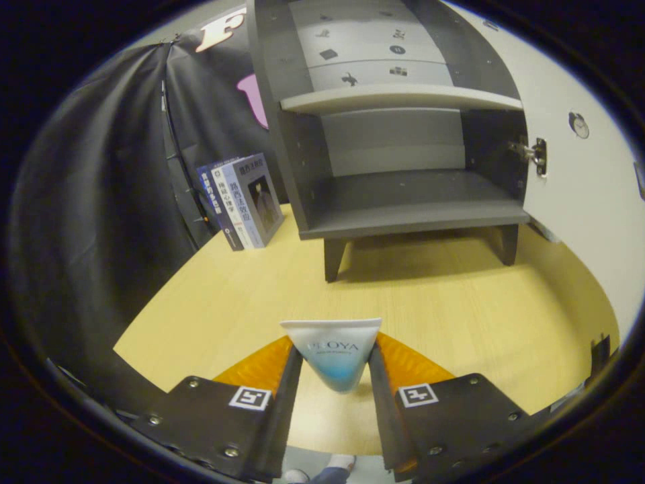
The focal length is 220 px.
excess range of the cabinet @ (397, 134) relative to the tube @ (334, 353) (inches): 14
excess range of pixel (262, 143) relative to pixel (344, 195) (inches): 8
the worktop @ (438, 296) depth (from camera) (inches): 12
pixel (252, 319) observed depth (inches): 14
